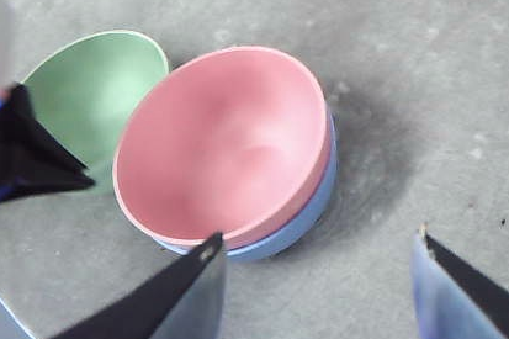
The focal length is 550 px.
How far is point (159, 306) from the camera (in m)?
0.09
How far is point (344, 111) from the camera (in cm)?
45.5
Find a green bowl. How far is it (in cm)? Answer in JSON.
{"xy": [86, 88], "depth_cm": 52.8}
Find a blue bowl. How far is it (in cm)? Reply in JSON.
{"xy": [287, 236], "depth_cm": 35.8}
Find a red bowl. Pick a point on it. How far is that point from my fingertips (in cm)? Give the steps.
Where the fingertips would meet: at (319, 246), depth: about 13.4 cm
Red bowl: at (224, 149), depth: about 43.5 cm
Ahead = object depth - fingertip depth = 43.5 - 13.4 = 30.1 cm
Right of the fingertips: about -7.5 cm
Down from the fingertips: about -1.7 cm
Straight-line distance = sqrt(ahead^2 + right^2 + down^2) = sqrt(30.1^2 + (-7.5)^2 + (-1.7)^2) = 31.1 cm
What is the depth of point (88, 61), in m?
0.52
